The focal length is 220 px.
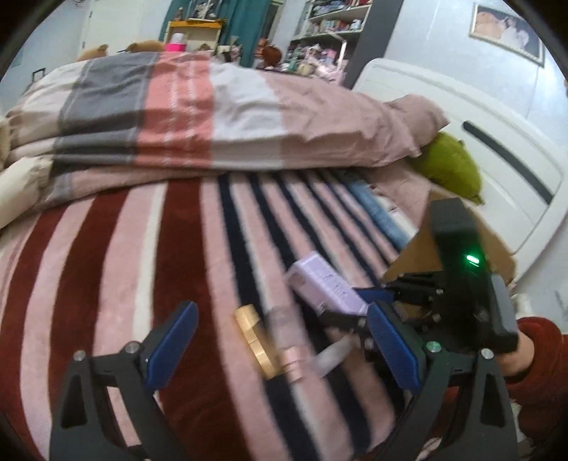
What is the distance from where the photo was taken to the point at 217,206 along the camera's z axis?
0.379 metres

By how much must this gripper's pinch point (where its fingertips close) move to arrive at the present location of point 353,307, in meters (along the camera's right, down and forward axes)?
(0.073, 0.035, 0.079)

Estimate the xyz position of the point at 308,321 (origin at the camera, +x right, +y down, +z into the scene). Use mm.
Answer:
(32, 102, 260)

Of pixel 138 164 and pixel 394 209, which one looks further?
pixel 394 209

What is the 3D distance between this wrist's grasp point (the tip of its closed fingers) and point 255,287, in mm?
152

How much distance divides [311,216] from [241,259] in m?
0.190

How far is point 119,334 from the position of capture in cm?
16.9

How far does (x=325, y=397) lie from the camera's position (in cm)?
18.9

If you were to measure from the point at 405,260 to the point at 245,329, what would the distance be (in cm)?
25.4

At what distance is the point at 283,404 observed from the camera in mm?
174

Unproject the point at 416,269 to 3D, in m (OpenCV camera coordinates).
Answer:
(0.199, 0.044, 0.280)

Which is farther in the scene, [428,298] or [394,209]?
[394,209]

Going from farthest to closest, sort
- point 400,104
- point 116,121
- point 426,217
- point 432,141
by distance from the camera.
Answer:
point 432,141, point 400,104, point 116,121, point 426,217

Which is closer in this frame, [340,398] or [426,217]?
[340,398]

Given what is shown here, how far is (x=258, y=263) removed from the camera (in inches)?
12.10

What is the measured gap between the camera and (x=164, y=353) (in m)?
0.071

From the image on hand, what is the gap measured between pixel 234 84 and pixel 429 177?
0.731 meters

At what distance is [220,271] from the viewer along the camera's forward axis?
0.910 ft

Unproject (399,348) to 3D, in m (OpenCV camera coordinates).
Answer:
(0.049, 0.046, 0.075)

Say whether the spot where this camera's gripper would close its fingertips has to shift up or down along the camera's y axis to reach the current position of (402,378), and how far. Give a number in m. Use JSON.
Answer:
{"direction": "down", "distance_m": 0.021}

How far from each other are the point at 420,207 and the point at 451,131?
1.914ft

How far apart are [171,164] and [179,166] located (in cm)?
1.6

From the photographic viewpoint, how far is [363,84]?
1.137m

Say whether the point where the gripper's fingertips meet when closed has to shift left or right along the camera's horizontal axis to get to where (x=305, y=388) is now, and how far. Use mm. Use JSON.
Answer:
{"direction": "right", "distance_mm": 24}

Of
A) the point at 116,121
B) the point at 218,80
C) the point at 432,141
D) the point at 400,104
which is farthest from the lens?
the point at 432,141

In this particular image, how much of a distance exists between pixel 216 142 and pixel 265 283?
298 mm

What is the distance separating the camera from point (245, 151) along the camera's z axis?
0.432 meters
